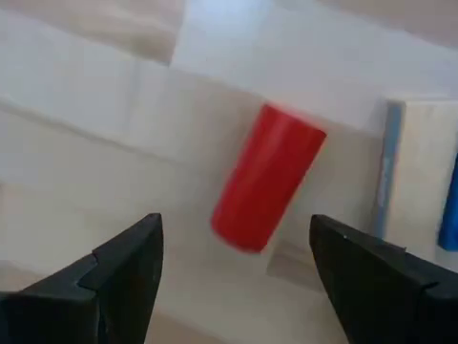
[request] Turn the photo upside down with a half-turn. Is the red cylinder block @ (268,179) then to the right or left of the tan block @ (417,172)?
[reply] right
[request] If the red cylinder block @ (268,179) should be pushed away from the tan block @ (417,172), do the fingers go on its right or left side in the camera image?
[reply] right
